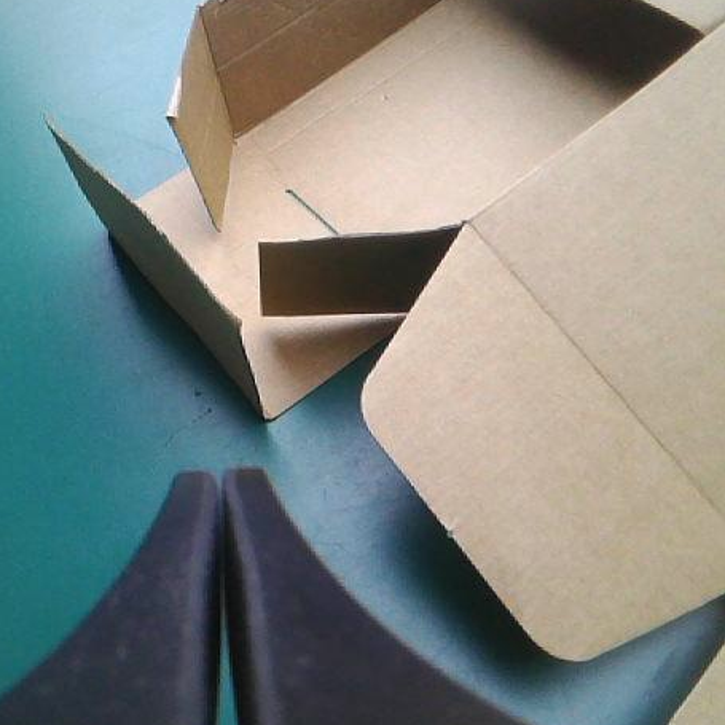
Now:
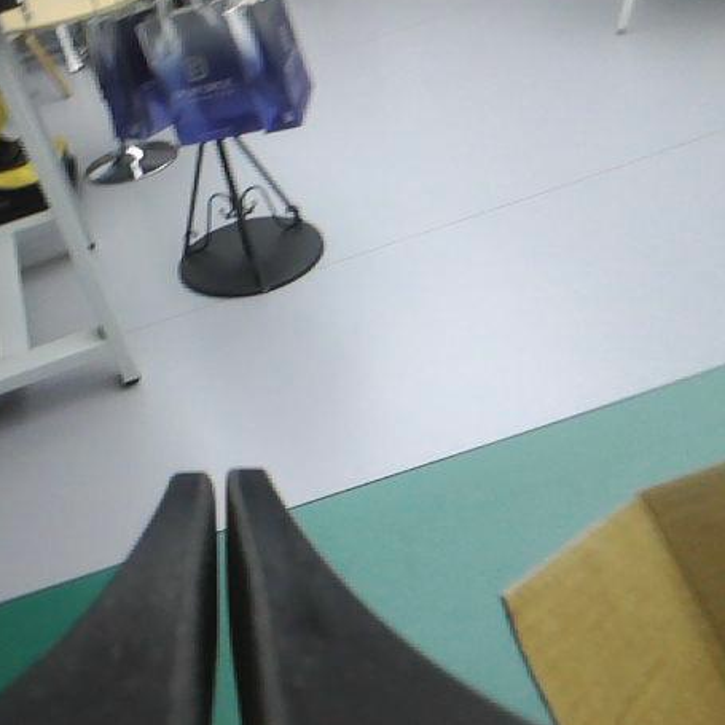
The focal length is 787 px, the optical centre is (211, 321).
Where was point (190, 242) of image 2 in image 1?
out of view
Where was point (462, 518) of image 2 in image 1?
out of view
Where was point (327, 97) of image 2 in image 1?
out of view
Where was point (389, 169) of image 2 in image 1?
out of view
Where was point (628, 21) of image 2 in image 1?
out of view
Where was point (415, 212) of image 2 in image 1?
out of view
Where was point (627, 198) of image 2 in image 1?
out of view
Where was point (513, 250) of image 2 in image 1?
out of view
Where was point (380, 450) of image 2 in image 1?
hidden
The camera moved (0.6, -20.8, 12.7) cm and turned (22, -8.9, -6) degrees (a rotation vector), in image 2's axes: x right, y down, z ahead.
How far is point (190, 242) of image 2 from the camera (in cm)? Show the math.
Same point in image 1: out of view, so can't triangulate
Depth ≈ 273.5 cm
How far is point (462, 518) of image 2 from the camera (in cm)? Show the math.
Same point in image 1: out of view, so can't triangulate
Depth ≈ 57.8 cm
